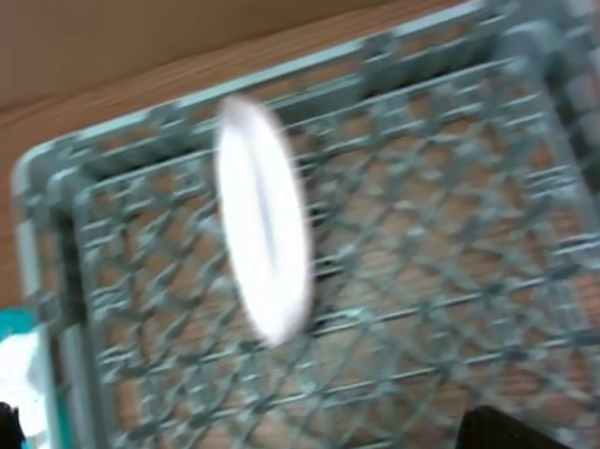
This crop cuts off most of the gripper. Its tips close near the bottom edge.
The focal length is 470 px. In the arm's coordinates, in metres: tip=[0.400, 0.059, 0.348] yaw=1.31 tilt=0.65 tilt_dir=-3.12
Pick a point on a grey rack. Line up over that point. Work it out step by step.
Grey rack: at (511, 282)
Spot straight below the gripper: (319, 366)
Gap right in the image ≈ 0.166 m
Gap up in the image ≈ 0.073 m
Image right, in the arm's axes = (cos(yaw), sin(yaw)) = (cos(1.31), sin(1.31)) = (0.258, 0.966)
Image up, in the arm's axes = (-sin(yaw), cos(yaw)) = (-0.966, 0.258)
Move = gap right × image right + gap up × image up = 0.166 × (0.258, 0.966) + 0.073 × (-0.966, 0.258) = (-0.028, 0.179) m
Goal = tip + move = (0.400, 0.059) + (-0.028, 0.179) = (0.372, 0.238) m
Distance to move = √((-0.028)² + 0.179²) = 0.181 m
Lined up already (within 0.02 m)? 0.181 ≥ 0.02, so no
